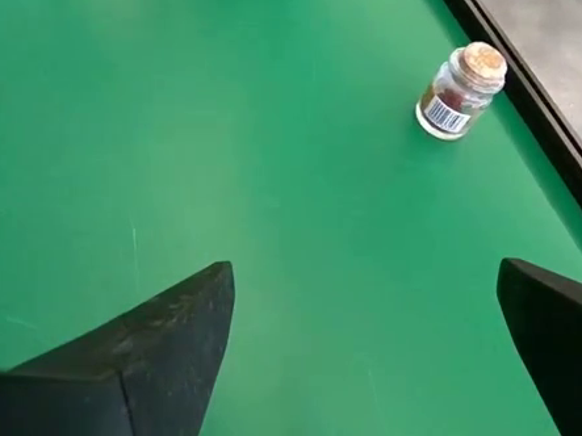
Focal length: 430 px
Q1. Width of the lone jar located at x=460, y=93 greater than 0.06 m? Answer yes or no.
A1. No

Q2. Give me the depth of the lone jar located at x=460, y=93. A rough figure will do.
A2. 0.27 m

